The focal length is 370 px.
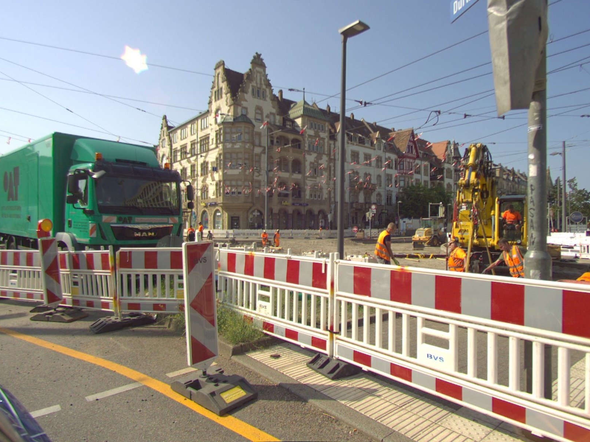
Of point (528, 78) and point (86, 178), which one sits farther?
point (86, 178)

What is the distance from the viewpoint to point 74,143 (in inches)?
355

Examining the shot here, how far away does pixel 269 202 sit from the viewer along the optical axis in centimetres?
5251

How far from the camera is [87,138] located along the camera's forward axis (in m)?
9.00

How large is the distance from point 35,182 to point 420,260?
33.5 feet

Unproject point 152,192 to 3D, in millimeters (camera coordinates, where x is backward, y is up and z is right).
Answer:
(-10140, 757, -3902)

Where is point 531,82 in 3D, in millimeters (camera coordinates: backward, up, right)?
(-2098, 774, 1363)

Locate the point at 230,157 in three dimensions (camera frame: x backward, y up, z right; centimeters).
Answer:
(-4998, 841, -879)

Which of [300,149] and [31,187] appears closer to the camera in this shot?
[31,187]

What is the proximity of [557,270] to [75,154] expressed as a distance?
934 cm

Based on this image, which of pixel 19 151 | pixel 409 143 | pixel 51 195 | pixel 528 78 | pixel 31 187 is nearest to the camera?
pixel 528 78

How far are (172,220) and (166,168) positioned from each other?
1321mm

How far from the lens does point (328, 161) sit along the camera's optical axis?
2303 inches

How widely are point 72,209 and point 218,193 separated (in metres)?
42.7

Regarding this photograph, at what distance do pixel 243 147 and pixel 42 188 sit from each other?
136 ft

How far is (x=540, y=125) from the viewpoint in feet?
7.79

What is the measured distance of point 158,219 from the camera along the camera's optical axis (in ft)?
28.6

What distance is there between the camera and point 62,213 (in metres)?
8.65

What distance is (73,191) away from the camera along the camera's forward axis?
8.57 metres

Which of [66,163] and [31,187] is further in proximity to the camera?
[31,187]

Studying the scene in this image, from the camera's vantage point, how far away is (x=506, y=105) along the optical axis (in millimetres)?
2211

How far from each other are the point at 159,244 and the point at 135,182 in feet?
10.8

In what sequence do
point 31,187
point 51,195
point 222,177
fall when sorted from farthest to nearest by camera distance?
point 222,177 → point 31,187 → point 51,195
